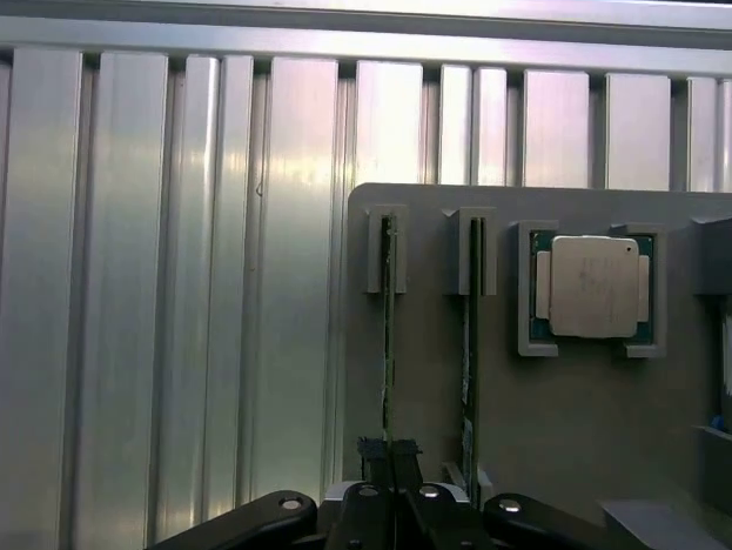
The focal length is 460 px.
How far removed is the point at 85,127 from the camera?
0.215 metres

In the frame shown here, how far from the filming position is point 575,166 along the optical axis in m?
0.217

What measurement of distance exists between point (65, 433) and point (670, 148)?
0.314 m

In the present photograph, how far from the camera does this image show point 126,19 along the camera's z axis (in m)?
0.216

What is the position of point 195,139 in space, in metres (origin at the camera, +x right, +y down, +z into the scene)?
(-0.079, -0.063, 0.215)

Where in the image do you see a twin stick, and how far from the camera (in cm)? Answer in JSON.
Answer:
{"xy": [471, 348], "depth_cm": 19.0}

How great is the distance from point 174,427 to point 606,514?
0.197 meters

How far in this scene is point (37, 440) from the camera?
20.6 centimetres

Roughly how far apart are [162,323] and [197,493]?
79 mm

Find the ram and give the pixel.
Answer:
(389, 348)

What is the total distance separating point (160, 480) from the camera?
0.207 m

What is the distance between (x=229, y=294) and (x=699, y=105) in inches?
9.49

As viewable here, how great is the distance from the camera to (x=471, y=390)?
0.186 metres

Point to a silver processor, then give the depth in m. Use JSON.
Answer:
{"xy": [592, 289], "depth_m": 0.194}

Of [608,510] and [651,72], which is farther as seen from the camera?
[651,72]

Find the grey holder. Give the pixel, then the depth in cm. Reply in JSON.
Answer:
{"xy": [578, 418], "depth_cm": 20.5}

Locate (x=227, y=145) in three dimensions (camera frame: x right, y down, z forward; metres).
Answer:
(-0.064, -0.060, 0.215)

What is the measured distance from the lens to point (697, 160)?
8.66 inches

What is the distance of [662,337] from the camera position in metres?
0.196
